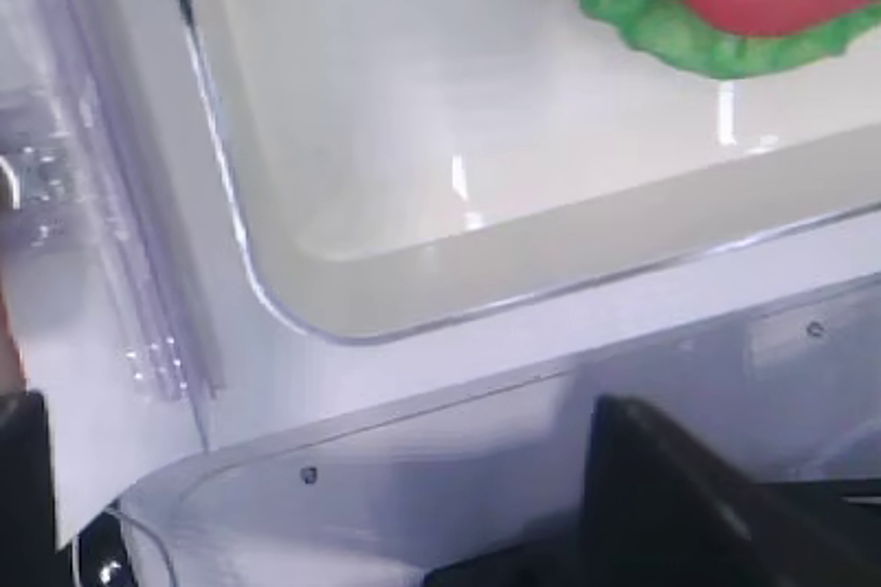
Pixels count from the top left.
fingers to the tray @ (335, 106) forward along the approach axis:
140 millimetres
